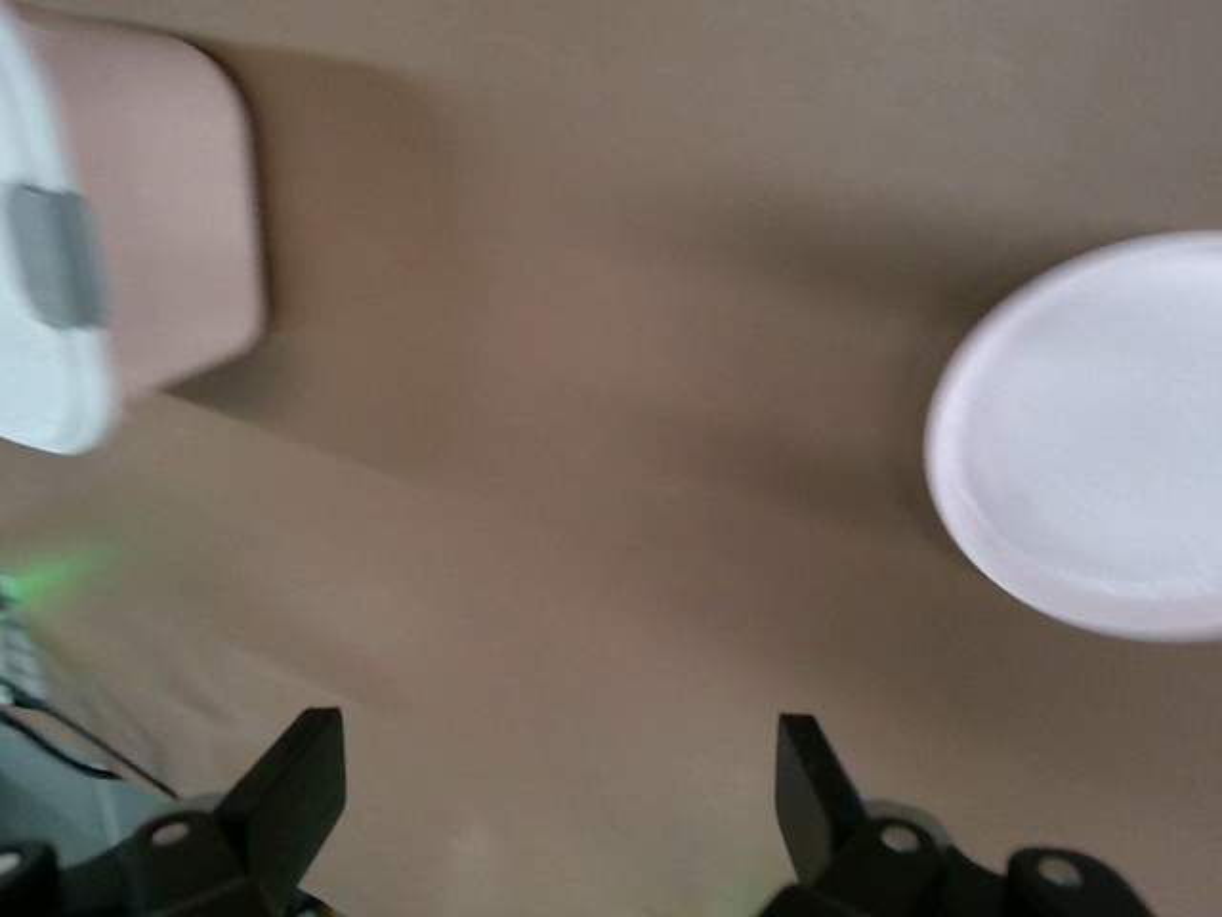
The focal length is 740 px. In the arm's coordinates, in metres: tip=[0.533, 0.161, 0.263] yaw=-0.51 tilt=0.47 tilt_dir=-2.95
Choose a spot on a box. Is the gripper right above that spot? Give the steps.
Box: pixel (84, 247)
Going straight down, the gripper lands at: (771, 384)
Offset right in the image ≈ -0.322 m
Offset up in the image ≈ 0.074 m
Image right, in the arm's axes = (cos(yaw), sin(yaw)) = (cos(-0.51), sin(-0.51)) = (0.873, -0.488)
Image up, in the arm's axes = (-sin(yaw), cos(yaw)) = (0.488, 0.873)
Move = offset right * image right + offset up * image up = -0.322 * (0.873, -0.488) + 0.074 * (0.488, 0.873) = (-0.245, 0.222) m
Target = tip + move = (0.533, 0.161) + (-0.245, 0.222) = (0.288, 0.383) m
Length of the move = sqrt((-0.245)^2 + 0.222^2) = 0.331 m
Lined up (within 0.02 m)? 0.331 >= 0.02, so no
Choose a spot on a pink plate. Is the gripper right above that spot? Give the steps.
Pink plate: pixel (1096, 438)
Going straight down, the gripper lands at: (771, 384)
Offset right in the image ≈ 0.152 m
Offset up in the image ≈ -0.008 m
Image right, in the arm's axes = (cos(yaw), sin(yaw)) = (cos(-0.51), sin(-0.51)) = (0.873, -0.488)
Image up, in the arm's axes = (-sin(yaw), cos(yaw)) = (0.488, 0.873)
Move = offset right * image right + offset up * image up = 0.152 * (0.873, -0.488) + (-0.008) * (0.488, 0.873) = (0.129, -0.081) m
Target = tip + move = (0.533, 0.161) + (0.129, -0.081) = (0.662, 0.080) m
Length of the move = sqrt(0.129^2 + (-0.081)^2) = 0.152 m
Lined up (within 0.02 m)? 0.152 >= 0.02, so no
